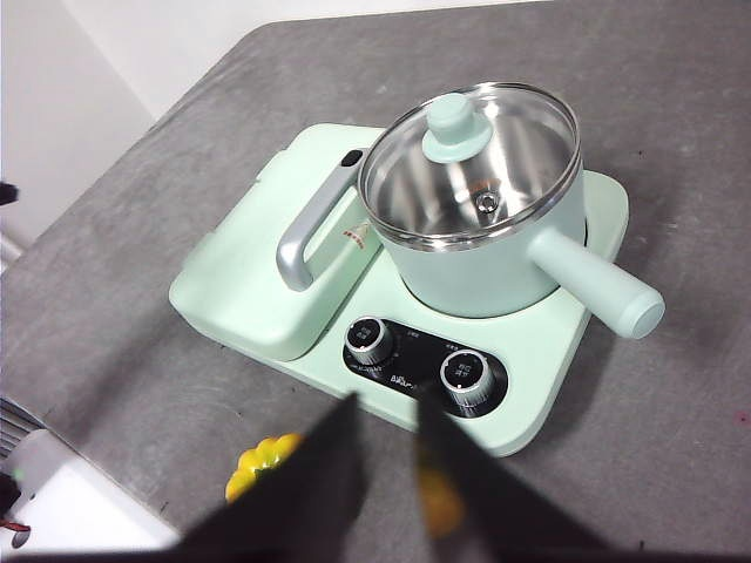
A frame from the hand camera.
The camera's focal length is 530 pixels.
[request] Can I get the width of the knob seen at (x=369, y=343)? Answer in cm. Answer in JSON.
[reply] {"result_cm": 3.7}
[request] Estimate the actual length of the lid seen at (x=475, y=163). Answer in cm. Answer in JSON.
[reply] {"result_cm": 15.3}
